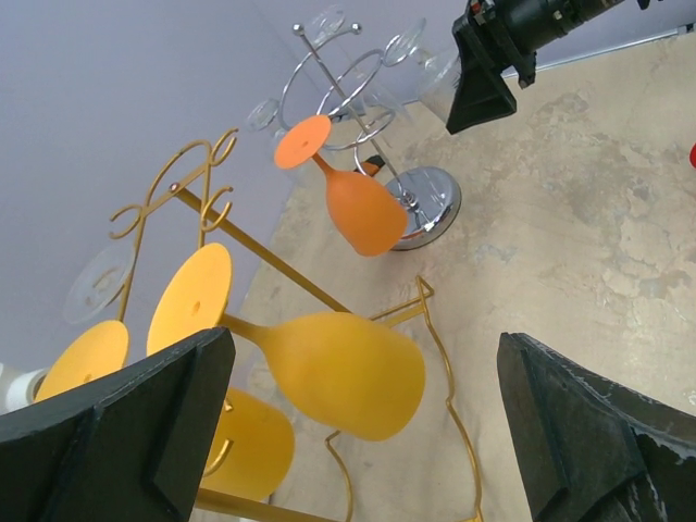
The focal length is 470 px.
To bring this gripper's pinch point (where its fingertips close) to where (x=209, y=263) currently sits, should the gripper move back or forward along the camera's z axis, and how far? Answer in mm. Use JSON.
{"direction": "forward", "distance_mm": 118}

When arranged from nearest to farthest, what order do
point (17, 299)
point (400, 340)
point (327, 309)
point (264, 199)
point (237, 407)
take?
point (400, 340) → point (237, 407) → point (17, 299) → point (327, 309) → point (264, 199)

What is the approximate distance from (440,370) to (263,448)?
0.25 m

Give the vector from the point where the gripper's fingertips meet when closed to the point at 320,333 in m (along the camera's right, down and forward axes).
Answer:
(-0.022, 0.021, 0.152)

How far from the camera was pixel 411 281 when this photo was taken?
638 millimetres

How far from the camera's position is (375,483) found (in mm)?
509

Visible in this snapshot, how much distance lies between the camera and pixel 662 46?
0.62m

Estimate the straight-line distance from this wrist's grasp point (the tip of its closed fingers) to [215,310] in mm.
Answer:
127

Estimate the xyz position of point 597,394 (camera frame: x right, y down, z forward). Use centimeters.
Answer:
(4.9, 2.6, 8.7)

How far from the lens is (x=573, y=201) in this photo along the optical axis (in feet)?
1.84

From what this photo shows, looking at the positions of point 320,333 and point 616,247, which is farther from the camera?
point 616,247

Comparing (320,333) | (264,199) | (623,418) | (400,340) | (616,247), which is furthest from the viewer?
(264,199)

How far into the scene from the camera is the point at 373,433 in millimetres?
329

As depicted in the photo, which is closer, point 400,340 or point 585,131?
point 400,340

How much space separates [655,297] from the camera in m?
0.45

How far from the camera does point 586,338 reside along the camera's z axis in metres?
0.46

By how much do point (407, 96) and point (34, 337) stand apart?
0.73 m

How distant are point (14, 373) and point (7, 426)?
1.229 feet

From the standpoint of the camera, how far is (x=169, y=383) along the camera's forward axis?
11.0cm

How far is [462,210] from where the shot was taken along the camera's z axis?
65.6 cm

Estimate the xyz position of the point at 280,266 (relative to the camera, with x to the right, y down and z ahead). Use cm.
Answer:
(-6.5, 0.6, 46.4)

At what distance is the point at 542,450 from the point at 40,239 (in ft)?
2.15

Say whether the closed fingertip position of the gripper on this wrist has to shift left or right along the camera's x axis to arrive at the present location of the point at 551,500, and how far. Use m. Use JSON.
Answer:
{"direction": "right", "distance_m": 0.040}

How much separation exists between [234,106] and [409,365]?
25.83 inches

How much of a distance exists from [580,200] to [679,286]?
16.1 cm

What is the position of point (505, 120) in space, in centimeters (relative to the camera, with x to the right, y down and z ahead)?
(24.5, -21.9, 70.8)

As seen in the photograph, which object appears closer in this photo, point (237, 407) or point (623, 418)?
point (623, 418)
